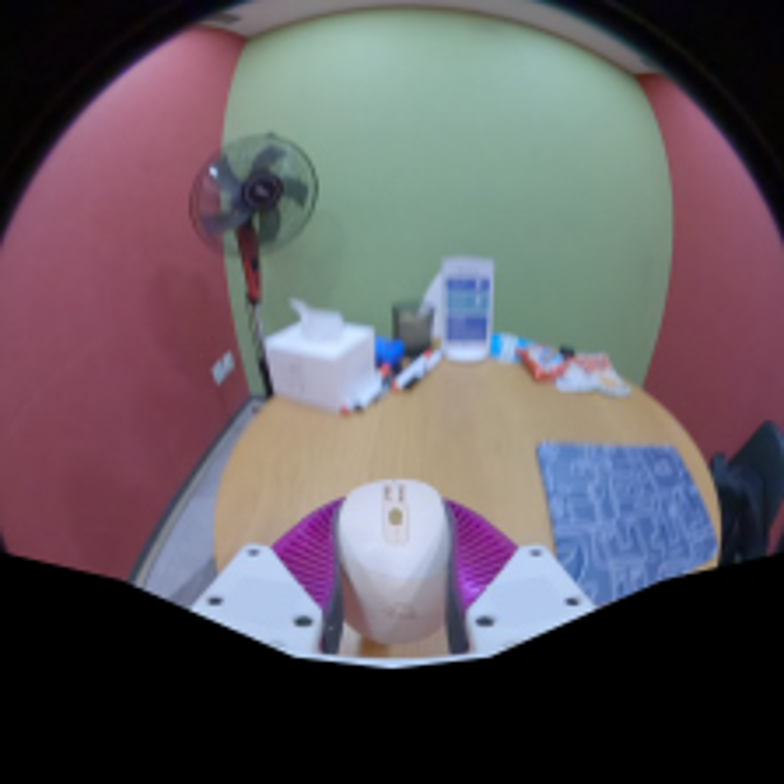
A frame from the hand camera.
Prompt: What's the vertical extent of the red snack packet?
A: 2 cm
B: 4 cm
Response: B: 4 cm

